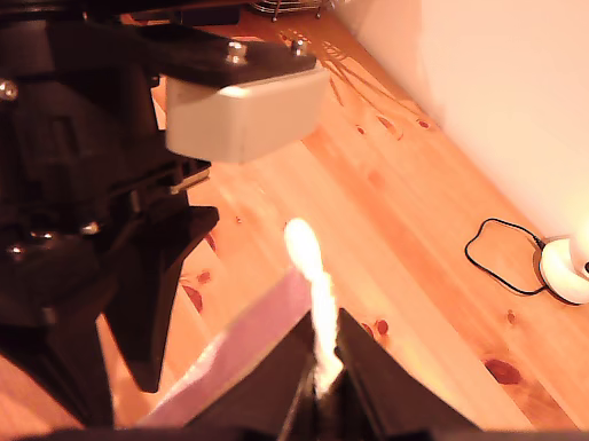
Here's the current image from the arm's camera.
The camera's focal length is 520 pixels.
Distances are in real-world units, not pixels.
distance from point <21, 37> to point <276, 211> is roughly 17.5 in
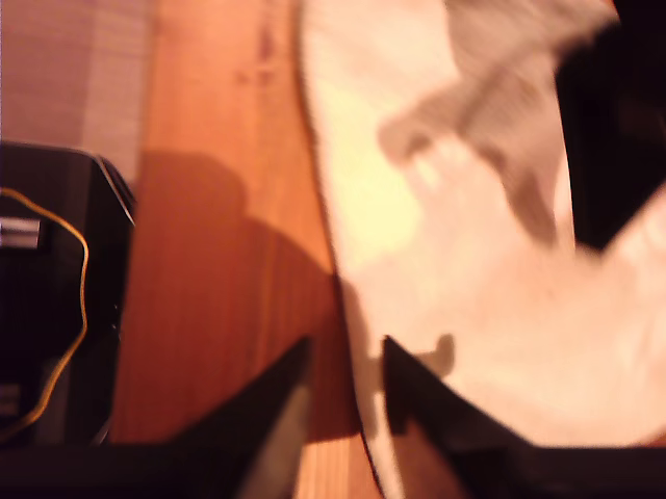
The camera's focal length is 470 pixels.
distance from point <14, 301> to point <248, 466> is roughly 31.5 in
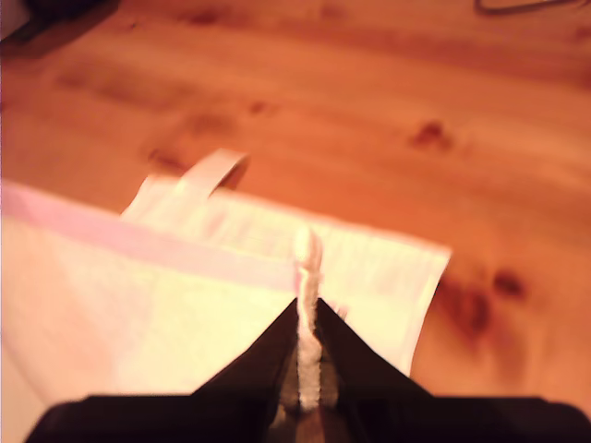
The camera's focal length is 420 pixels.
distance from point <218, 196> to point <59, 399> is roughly 6.1 in
